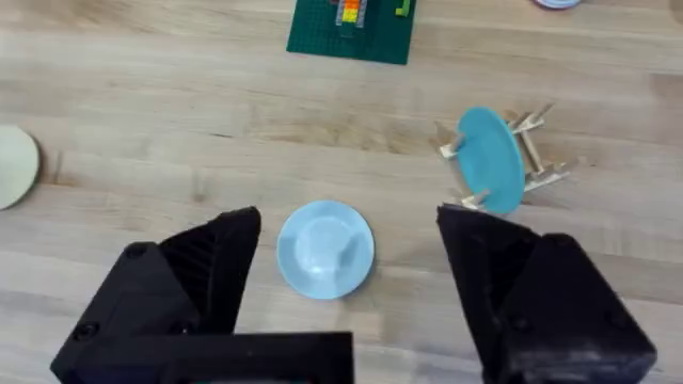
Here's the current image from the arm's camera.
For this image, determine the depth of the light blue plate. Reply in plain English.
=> Along the camera's viewing axis, the light blue plate is 45.8 centimetres out.
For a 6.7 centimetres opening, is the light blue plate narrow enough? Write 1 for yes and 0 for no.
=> 0
